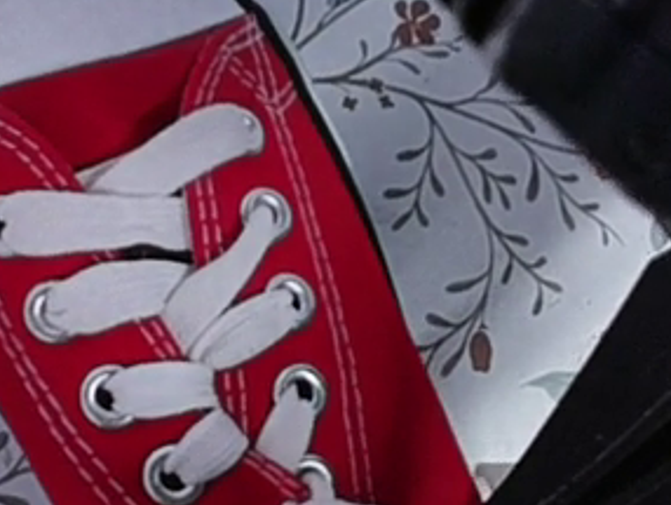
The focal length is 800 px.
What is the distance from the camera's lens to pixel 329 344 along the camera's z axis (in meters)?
0.14

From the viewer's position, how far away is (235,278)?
0.14m

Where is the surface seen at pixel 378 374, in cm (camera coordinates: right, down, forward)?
(0.8, 2.2, 14.2)

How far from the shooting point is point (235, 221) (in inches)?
5.50

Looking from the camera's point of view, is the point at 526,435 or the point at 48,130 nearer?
the point at 48,130

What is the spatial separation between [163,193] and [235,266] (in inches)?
0.70

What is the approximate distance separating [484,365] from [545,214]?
0.157ft

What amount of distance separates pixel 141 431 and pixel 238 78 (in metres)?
0.07

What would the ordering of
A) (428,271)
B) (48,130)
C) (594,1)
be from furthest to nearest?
1. (428,271)
2. (48,130)
3. (594,1)

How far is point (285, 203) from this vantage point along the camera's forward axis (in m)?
0.14

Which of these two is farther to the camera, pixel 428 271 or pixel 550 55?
pixel 428 271

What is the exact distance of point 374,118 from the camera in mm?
204

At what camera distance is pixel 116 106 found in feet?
0.45

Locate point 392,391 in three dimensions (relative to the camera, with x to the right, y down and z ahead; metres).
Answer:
(0.010, 0.025, 0.142)

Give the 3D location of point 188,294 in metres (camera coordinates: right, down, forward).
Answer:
(-0.025, 0.007, 0.133)

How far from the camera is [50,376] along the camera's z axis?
121mm

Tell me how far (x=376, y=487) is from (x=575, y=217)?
0.400ft

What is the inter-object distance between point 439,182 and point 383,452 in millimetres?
92

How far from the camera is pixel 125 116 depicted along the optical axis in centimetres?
13.8

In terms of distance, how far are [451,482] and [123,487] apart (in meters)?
0.06

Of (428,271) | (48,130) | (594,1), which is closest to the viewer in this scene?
(594,1)

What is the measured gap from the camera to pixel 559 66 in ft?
0.13

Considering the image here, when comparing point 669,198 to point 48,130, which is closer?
point 669,198
